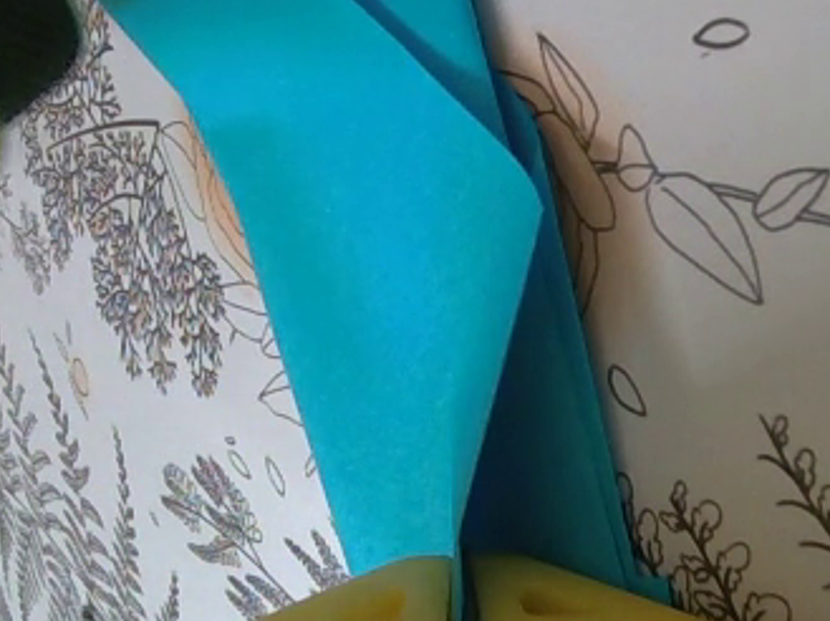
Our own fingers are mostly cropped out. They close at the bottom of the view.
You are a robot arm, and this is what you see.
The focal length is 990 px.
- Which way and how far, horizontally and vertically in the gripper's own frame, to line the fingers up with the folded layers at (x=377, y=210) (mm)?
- 9 millimeters left; 31 millimeters up
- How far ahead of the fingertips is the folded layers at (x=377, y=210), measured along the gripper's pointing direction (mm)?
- 21 millimeters
